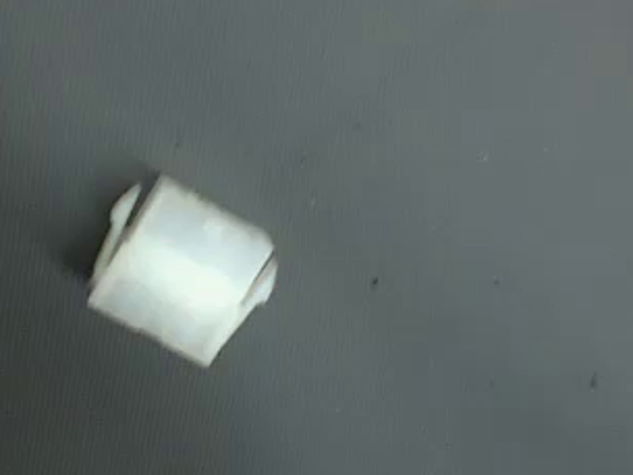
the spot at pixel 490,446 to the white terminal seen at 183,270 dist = 73 mm
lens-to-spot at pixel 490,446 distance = 249 mm
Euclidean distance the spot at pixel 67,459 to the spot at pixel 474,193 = 91 mm
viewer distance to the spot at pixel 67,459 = 238 mm
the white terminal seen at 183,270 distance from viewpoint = 219 mm
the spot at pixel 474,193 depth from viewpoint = 233 mm
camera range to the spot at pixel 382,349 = 240 mm
